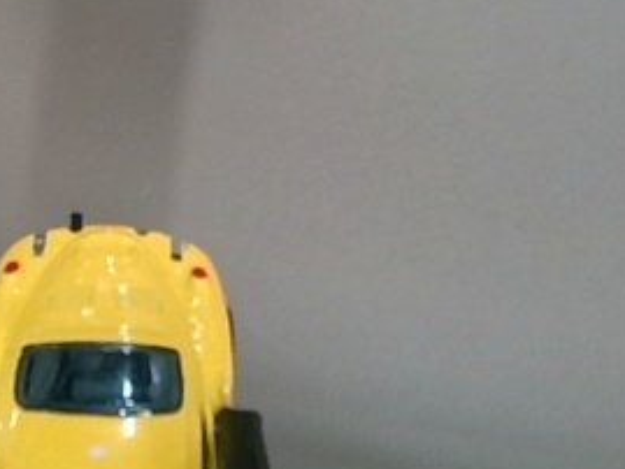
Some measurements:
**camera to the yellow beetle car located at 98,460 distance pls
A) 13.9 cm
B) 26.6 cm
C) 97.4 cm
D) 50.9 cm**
A) 13.9 cm

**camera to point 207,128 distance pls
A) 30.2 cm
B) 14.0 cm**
A) 30.2 cm

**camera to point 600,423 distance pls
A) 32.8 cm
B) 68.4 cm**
A) 32.8 cm

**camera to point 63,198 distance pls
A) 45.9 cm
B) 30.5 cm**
B) 30.5 cm

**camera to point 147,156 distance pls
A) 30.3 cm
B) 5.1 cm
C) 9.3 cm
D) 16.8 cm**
A) 30.3 cm

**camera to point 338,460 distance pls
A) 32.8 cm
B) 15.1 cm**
A) 32.8 cm

